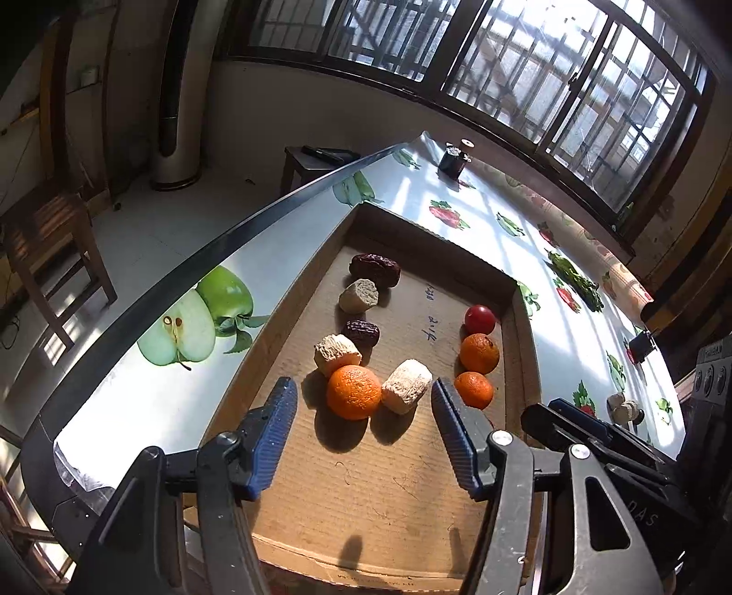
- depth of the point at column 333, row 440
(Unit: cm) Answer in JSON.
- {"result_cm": 15.7}
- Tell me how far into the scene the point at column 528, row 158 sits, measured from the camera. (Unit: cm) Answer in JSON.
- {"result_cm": 99.7}
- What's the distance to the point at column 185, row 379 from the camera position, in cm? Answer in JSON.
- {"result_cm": 14.4}
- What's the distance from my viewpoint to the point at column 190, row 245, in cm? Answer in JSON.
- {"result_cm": 115.2}
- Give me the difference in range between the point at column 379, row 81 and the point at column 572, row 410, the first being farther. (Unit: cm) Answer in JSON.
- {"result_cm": 92.9}
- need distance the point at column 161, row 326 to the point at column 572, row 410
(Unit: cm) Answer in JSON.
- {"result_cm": 28.0}
